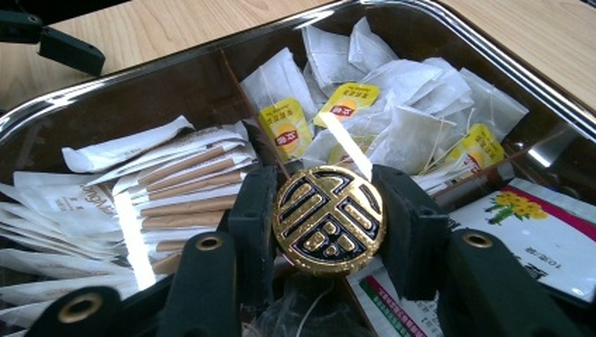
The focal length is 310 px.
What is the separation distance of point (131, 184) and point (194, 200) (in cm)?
3.7

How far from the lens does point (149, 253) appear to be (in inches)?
4.47

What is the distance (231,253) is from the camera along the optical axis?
0.063 m

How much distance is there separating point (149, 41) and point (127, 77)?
0.467 feet

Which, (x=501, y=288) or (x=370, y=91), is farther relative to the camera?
(x=370, y=91)

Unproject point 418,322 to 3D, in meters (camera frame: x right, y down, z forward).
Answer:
(0.043, 0.055, 0.108)

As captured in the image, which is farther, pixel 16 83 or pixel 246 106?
pixel 16 83

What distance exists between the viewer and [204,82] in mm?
177

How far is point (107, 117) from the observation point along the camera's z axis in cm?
16.4

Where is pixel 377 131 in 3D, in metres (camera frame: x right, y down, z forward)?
(0.037, -0.017, 0.141)

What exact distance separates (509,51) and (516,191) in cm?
6.9

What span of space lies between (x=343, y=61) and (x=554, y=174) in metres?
0.121

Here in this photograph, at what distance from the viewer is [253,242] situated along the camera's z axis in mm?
70

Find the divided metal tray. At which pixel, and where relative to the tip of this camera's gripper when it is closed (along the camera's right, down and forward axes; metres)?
(492, 54), offset (0.091, -0.065, 0.042)

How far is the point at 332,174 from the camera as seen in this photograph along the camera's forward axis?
0.082 meters

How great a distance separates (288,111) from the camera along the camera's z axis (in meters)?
0.164

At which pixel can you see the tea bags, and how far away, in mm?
(392,120), 142 mm

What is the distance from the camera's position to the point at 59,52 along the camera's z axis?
230mm

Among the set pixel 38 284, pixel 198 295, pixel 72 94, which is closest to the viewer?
pixel 198 295
